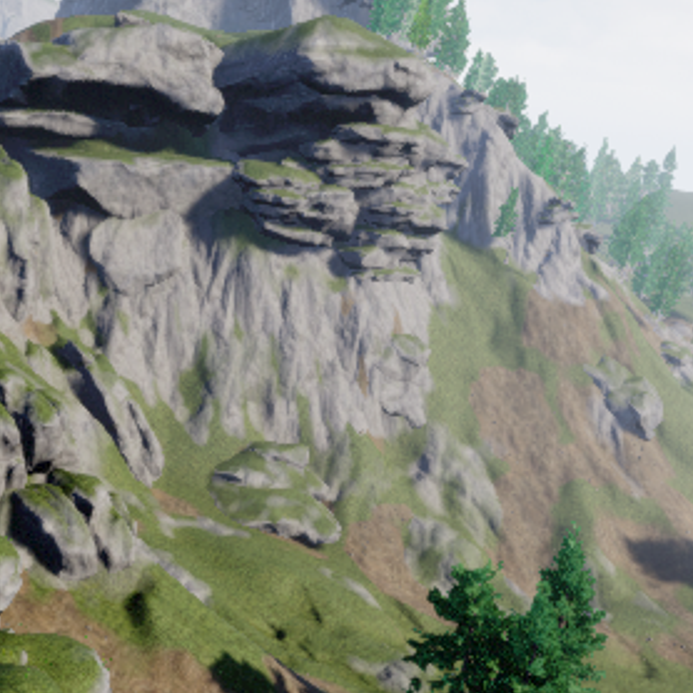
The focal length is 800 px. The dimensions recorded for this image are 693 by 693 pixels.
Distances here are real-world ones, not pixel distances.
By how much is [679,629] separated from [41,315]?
6054cm

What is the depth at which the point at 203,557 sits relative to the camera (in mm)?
60449

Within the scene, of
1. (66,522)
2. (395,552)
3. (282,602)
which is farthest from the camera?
(395,552)

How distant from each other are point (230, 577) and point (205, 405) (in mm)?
19899

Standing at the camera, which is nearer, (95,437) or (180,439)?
(95,437)

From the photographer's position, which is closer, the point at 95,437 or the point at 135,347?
the point at 95,437

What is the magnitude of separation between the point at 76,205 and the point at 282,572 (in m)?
38.1

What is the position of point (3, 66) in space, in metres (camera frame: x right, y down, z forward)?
(-33.49, -27.46, 70.36)

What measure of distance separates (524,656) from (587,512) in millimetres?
52601

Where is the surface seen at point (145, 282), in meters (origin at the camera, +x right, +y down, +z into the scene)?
(-19.60, -6.20, 74.53)

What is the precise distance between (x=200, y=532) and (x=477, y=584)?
30.5 meters

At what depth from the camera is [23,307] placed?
204 ft

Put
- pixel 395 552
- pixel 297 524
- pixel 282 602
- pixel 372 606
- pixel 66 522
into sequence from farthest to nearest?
pixel 395 552 → pixel 297 524 → pixel 372 606 → pixel 282 602 → pixel 66 522

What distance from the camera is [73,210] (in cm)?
7266

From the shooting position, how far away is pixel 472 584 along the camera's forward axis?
38.8 m

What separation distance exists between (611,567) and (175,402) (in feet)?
143

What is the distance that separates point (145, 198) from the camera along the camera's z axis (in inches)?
2950

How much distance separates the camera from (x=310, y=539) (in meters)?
70.0

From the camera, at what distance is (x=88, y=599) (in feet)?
132

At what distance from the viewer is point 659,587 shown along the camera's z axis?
86585 mm

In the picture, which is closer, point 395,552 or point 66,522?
point 66,522

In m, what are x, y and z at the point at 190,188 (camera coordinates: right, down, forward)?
(-15.78, -15.90, 76.96)

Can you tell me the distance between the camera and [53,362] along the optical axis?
62.9 m
